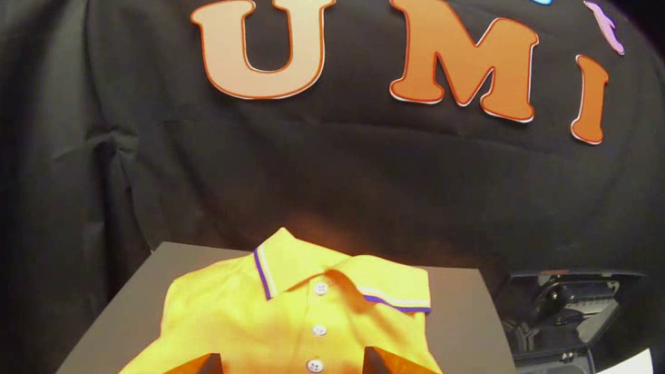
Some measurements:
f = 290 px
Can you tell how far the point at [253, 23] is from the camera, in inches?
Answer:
~20.7 in.
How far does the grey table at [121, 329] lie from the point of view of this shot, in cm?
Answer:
~22.2 cm.
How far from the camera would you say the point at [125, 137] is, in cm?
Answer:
~64.9 cm.
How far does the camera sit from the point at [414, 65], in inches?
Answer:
~22.5 in.
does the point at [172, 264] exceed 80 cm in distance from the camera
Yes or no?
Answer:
No.
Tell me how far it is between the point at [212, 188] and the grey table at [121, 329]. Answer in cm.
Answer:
~52.9 cm.
